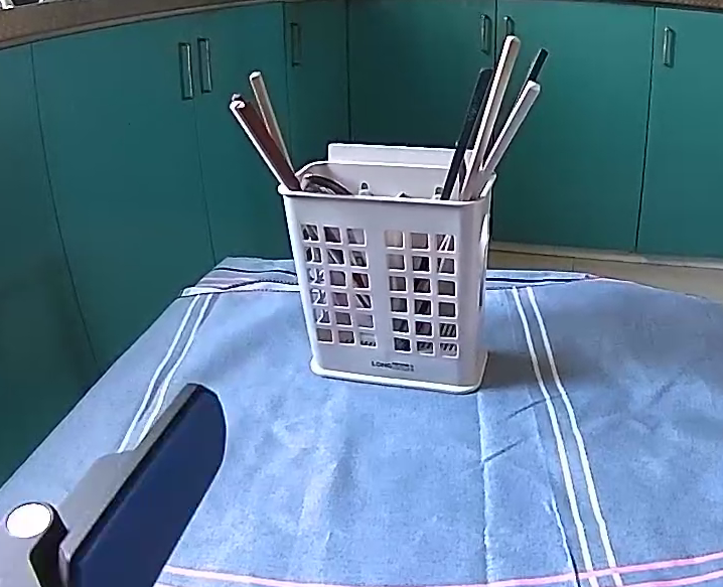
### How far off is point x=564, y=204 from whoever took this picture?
167.9 cm

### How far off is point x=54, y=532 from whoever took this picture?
7.6 cm

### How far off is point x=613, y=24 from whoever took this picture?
139.6 cm

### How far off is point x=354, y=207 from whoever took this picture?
41.9 cm

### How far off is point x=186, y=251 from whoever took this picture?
112.5 cm

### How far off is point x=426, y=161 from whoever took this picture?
46.3 cm

